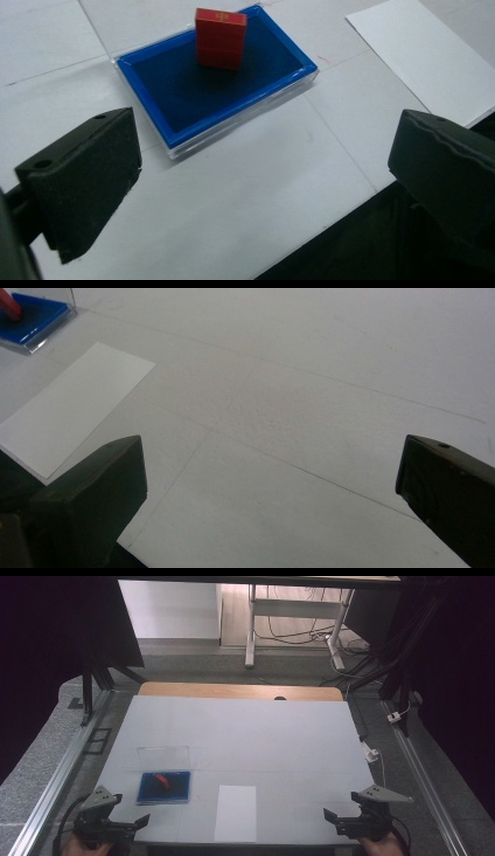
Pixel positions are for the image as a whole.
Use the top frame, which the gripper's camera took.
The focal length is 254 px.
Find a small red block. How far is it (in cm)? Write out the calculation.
Location: (220, 39)
Opposite edges: (196, 36), (244, 42)
Apparent size = √((244 - 196)² + (42 - 36)²) = 48 px
True size ≈ 3.2 cm
Distance = focal length × true size / apparent size = 254 × 3.2 / 48 = 16.9 cm
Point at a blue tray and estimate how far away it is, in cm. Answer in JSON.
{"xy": [177, 124], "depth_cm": 17.1}
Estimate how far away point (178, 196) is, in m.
0.17
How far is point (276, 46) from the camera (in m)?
0.21
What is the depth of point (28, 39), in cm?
20.1
